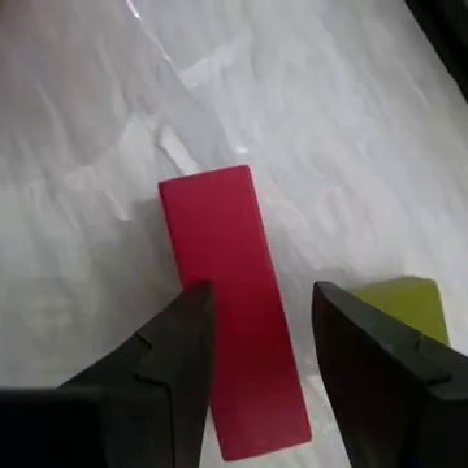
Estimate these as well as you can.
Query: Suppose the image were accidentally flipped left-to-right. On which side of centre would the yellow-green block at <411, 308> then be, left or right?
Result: Left
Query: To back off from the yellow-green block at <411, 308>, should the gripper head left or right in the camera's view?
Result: Left
